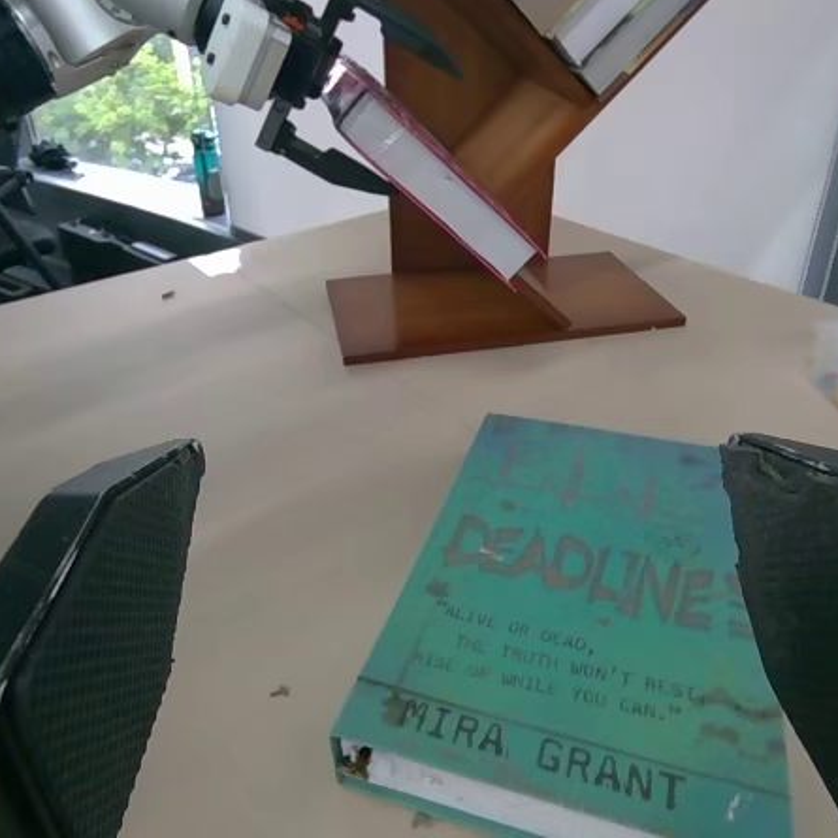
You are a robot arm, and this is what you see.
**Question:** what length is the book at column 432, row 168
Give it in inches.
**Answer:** 6.3 inches.

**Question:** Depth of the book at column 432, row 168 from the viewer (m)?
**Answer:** 0.417 metres.

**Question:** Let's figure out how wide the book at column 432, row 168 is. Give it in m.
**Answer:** 0.033 metres.

